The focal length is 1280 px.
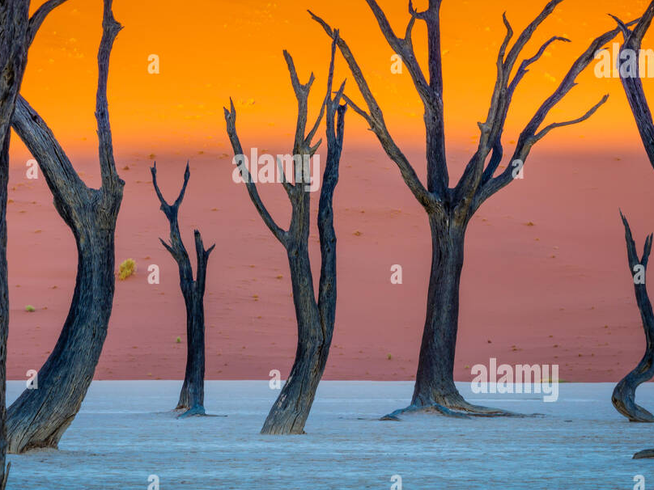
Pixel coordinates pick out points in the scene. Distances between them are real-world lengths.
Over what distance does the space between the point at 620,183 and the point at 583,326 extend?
13897 mm

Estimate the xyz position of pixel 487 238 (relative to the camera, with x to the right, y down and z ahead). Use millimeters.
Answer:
(7521, -290, 60551)

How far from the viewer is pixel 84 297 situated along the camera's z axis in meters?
13.7

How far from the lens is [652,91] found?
6135 cm

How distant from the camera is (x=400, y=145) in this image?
2584 inches

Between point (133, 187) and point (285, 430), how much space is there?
154 ft

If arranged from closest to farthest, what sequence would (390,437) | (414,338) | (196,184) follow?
(390,437) < (414,338) < (196,184)

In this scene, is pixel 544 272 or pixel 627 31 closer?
pixel 627 31

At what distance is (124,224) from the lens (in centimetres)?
5954

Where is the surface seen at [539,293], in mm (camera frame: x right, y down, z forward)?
(9186, 2077, 56086)

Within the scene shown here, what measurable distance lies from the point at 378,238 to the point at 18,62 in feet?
166

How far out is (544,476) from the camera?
1111 centimetres

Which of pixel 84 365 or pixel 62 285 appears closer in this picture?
pixel 84 365

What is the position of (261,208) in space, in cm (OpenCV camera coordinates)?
(-91, -51, 1794)

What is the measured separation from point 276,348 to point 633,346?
13897mm

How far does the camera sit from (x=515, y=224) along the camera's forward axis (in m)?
62.0

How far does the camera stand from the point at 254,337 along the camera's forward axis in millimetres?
49990

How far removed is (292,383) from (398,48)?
6880 millimetres

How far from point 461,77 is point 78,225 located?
47.8 metres

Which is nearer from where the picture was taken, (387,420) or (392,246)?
(387,420)

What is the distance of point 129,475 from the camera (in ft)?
36.4

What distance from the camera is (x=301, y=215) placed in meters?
16.8

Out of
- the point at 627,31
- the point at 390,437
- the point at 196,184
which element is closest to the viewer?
the point at 627,31
